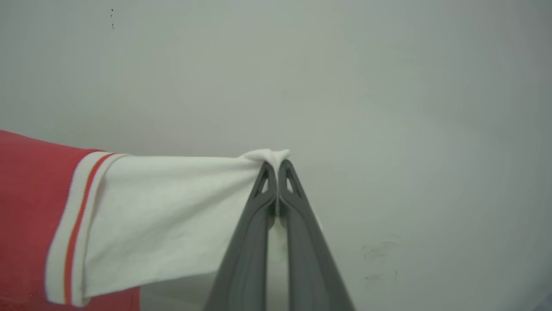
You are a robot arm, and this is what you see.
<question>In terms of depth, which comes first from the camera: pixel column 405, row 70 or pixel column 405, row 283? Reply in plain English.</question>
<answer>The nearer to the camera, of pixel column 405, row 70 and pixel column 405, row 283, is pixel column 405, row 70.</answer>
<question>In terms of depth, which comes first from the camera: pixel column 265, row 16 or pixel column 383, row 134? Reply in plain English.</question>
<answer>The nearer to the camera, of pixel column 265, row 16 and pixel column 383, row 134, is pixel column 265, row 16.</answer>
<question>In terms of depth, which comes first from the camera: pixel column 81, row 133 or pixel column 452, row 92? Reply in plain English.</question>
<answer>The nearer to the camera, of pixel column 81, row 133 and pixel column 452, row 92, is pixel column 452, row 92.</answer>
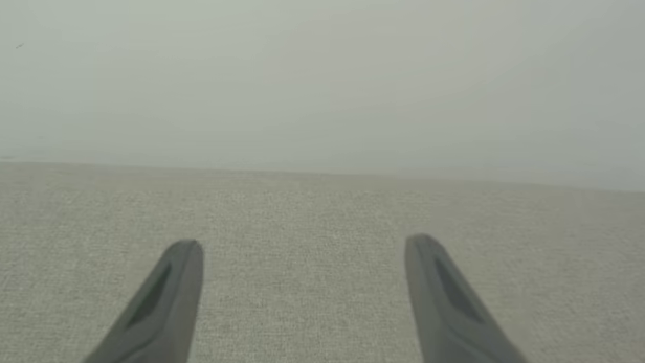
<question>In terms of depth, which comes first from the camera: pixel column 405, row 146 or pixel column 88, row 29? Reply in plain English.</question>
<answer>The nearer to the camera, of pixel column 405, row 146 and pixel column 88, row 29, is pixel column 88, row 29.</answer>
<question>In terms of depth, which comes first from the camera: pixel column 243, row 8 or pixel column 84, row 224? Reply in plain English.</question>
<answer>The nearer to the camera, of pixel column 243, row 8 and pixel column 84, row 224, is pixel column 84, row 224.</answer>
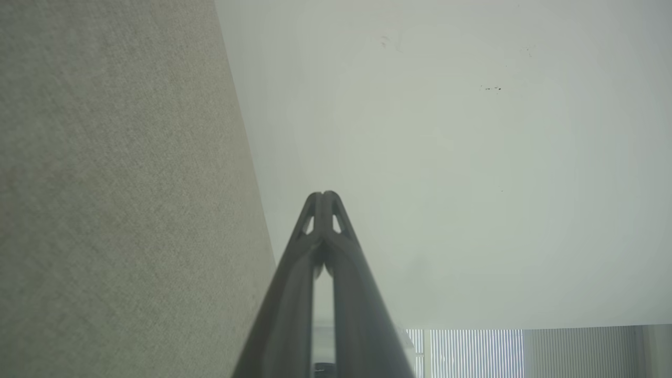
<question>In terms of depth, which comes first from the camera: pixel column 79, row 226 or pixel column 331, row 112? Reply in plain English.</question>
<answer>The nearer to the camera, of pixel column 79, row 226 and pixel column 331, row 112, is pixel column 79, row 226.</answer>
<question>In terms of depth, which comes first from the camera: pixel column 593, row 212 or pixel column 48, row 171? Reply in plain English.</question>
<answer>The nearer to the camera, of pixel column 593, row 212 and pixel column 48, row 171, is pixel column 48, row 171.</answer>
